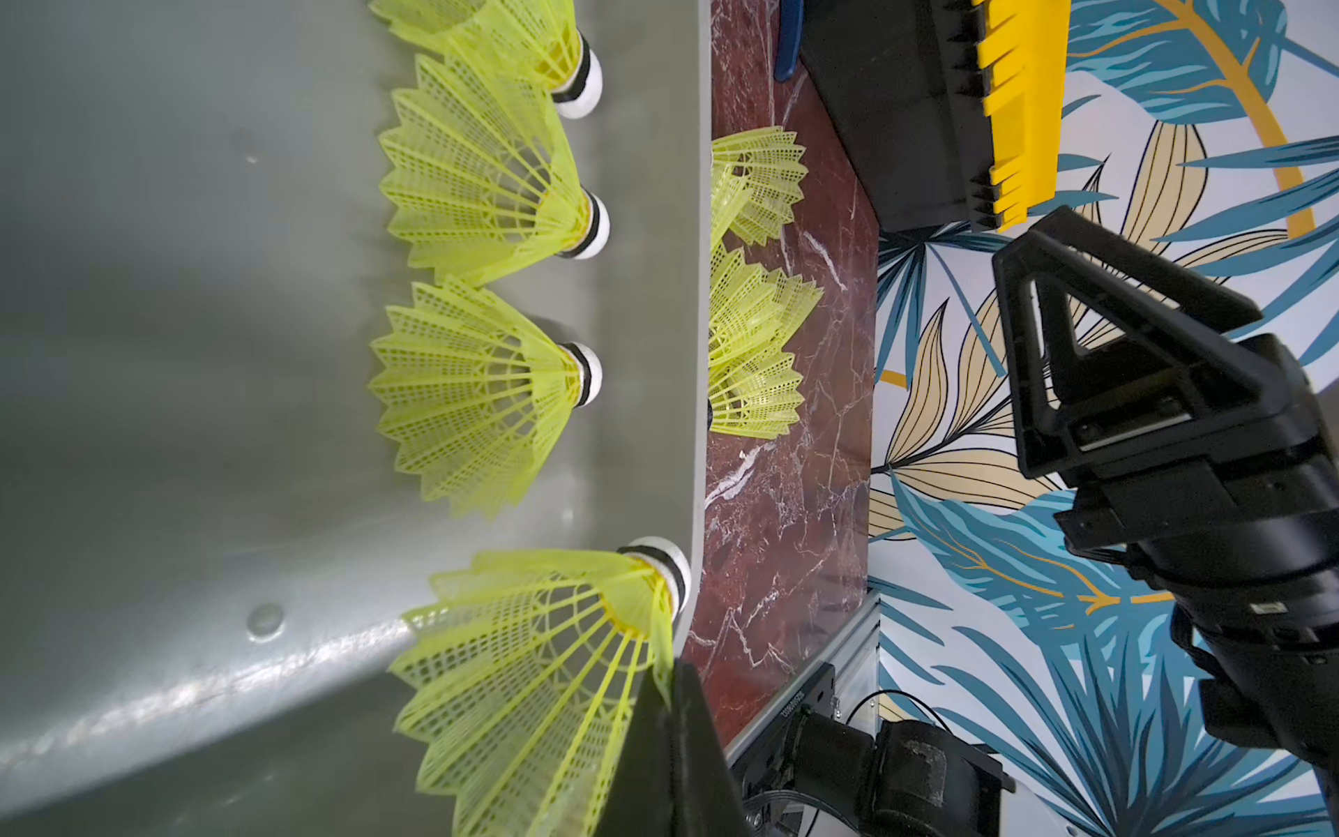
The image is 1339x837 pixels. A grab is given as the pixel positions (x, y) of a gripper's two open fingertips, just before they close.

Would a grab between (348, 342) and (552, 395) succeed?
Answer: Yes

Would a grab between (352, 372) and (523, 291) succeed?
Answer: No

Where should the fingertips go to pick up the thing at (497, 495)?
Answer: [[395, 261], [525, 503]]

